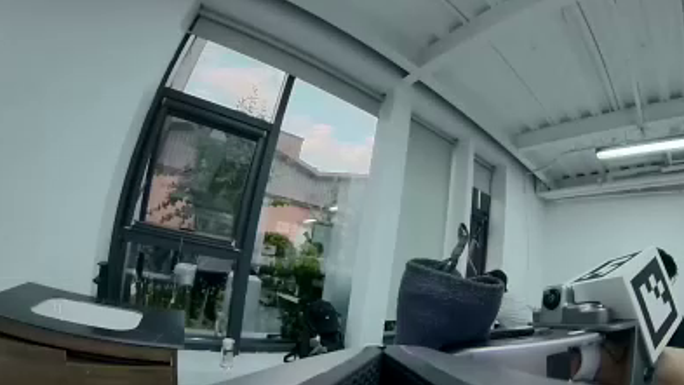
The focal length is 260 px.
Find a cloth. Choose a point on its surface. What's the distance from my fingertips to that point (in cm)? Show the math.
Where the fingertips would meet: at (397, 341), depth ≈ 11.0 cm
Cloth: at (446, 302), depth ≈ 13.2 cm
Ahead = object depth - fingertip depth = 13.2 - 11.0 = 2.2 cm
Right of the fingertips ≈ 2.7 cm
Down from the fingertips ≈ -1.0 cm
Distance = sqrt(ahead^2 + right^2 + down^2) = sqrt(2.2^2 + 2.7^2 + (-1.0)^2) = 3.6 cm
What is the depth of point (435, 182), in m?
2.574
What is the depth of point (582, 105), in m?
2.155
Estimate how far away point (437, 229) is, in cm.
253.0
